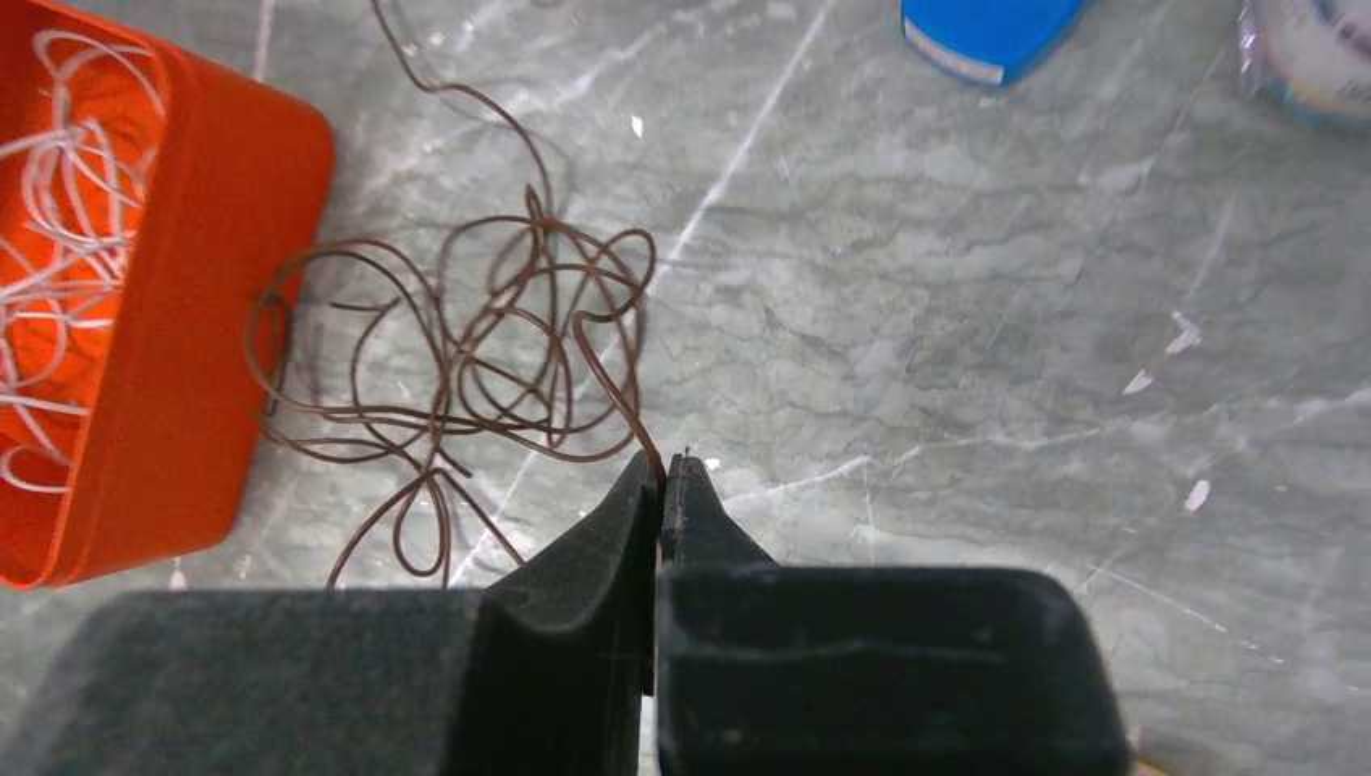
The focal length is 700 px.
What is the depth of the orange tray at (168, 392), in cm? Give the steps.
Physical size ≈ 17.5 cm
Opposite edges: (167, 44), (167, 556)
Apparent size = 556 - 44 = 512 px
Depth = focal length * physical size / apparent size = 700 * 17.5 / 512 = 23.9 cm
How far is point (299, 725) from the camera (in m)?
0.030
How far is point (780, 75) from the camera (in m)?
0.207
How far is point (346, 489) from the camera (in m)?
0.259
